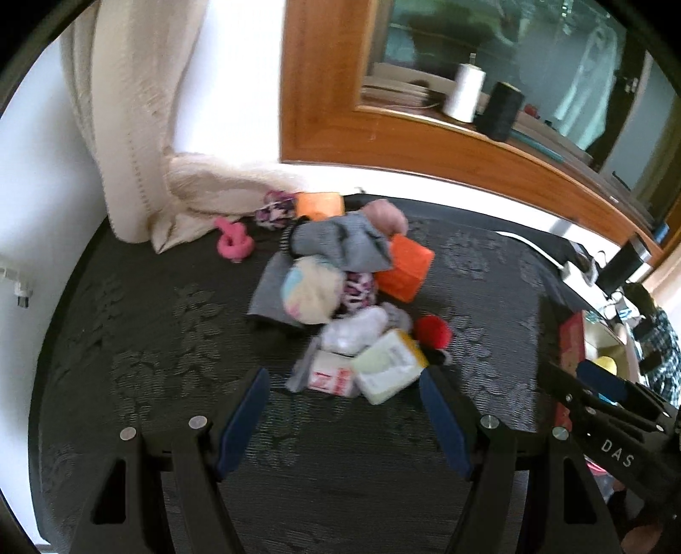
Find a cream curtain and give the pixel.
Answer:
(141, 127)

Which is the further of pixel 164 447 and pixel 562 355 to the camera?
pixel 562 355

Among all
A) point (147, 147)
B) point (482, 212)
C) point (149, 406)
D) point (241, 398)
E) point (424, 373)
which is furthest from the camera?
point (482, 212)

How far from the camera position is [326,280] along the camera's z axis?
0.238 meters

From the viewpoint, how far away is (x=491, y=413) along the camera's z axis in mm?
248

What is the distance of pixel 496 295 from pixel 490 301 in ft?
0.067

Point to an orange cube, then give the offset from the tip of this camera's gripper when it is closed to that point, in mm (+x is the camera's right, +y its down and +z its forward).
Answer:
(403,269), offset (65, -66, 148)

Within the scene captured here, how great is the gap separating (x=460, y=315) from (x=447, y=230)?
0.158 m

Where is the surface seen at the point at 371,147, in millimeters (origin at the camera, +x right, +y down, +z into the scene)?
(42, -238, 362)

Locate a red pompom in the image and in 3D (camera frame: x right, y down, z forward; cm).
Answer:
(432, 333), at (9.4, 3.6, 26.6)

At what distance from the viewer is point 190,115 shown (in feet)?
0.937

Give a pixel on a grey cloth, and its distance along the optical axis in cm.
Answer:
(340,246), 22.8 cm

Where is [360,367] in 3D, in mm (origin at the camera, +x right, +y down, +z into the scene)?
(13, 58, 213)

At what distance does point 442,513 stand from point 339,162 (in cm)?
49.5

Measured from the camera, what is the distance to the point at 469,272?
0.361 metres

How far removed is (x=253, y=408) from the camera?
9.1 cm

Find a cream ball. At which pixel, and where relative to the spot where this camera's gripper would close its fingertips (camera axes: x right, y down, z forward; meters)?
(313, 291), offset (-0.028, -0.041, 0.101)

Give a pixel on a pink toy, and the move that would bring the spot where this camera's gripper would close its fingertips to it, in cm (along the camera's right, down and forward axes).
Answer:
[233, 243], offset (-14.0, -10.5, 17.5)

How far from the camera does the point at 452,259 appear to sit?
1.209ft

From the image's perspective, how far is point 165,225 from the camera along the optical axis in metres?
0.300

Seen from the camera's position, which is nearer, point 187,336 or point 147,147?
point 147,147

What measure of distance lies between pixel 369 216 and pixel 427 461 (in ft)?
0.943

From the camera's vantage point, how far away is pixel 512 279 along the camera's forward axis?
370 millimetres
